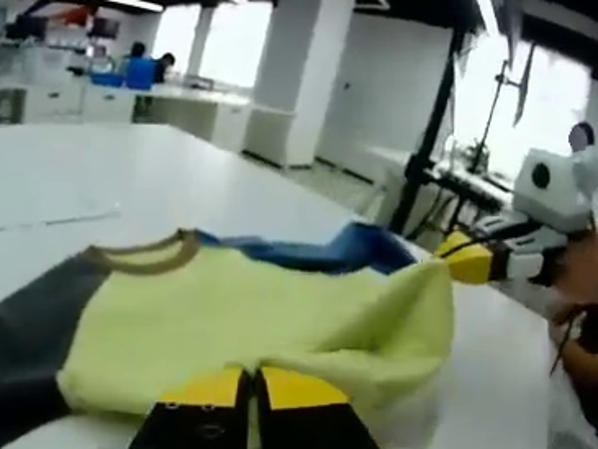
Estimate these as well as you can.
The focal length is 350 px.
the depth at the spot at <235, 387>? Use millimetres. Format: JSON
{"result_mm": 98}
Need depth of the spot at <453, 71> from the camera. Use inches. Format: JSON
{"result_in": 27.0}
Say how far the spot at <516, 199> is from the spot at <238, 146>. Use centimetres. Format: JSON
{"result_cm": 319.3}
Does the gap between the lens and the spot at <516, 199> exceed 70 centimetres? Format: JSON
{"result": false}
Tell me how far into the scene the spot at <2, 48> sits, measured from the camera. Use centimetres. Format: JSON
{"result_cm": 356.1}
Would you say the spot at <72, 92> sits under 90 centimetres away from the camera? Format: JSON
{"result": false}
